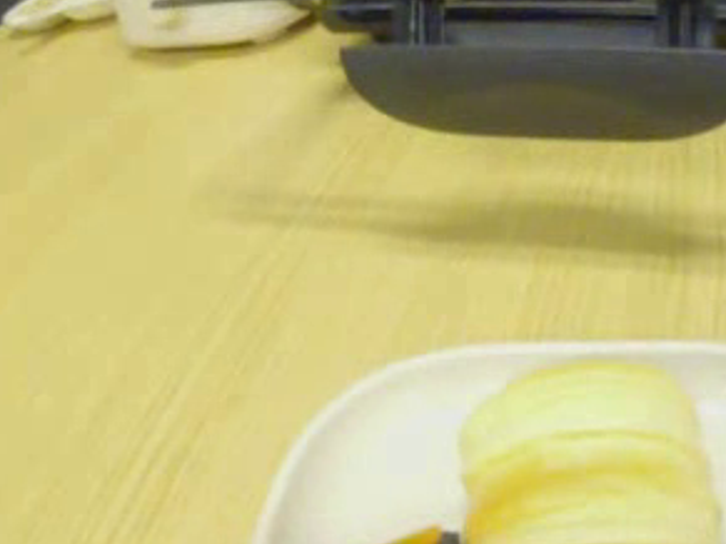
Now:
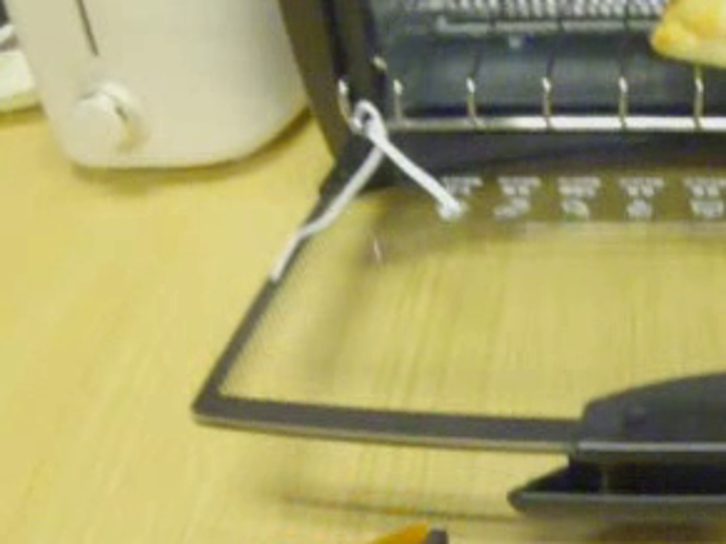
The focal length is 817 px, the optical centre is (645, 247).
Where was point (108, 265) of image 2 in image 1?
[147, 111]
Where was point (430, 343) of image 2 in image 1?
[365, 146]
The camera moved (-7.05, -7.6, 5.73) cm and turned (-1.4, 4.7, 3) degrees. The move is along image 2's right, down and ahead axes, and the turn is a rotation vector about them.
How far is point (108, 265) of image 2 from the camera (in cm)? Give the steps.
Same point in image 1: (147, 111)
Lens distortion: too large to triangulate
Depth by eye: about 25.2 cm
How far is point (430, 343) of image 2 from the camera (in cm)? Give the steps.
Same point in image 1: (365, 146)
Lens distortion: too large to triangulate
Depth by eye: about 22.7 cm
